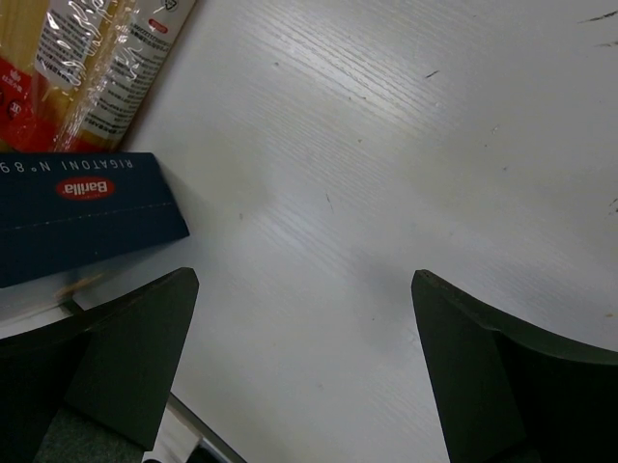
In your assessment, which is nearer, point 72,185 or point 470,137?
point 470,137

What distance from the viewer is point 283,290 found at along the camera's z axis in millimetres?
281

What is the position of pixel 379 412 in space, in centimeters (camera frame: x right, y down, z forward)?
(4.4, 13.1, 26.9)

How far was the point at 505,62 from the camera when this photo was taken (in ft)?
0.65

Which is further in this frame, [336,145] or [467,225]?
[336,145]

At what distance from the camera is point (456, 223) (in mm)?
223

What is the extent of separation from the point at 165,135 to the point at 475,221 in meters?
0.24

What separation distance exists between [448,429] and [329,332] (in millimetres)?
167

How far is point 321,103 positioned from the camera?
0.24 metres

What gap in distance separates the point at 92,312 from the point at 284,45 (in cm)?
20.6

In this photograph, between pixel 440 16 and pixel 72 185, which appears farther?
pixel 72 185

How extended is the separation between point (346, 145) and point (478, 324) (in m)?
0.17

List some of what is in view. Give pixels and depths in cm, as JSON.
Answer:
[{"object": "spaghetti pack", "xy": [98, 54], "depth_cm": 26.2}, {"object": "carton", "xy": [76, 217], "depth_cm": 23.0}]

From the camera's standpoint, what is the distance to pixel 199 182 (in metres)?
0.29

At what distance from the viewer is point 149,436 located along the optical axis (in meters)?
0.11

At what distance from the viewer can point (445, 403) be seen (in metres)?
0.11

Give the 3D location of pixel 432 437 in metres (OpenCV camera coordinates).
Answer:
(0.078, 0.142, 0.256)

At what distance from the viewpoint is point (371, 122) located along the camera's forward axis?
0.23 metres
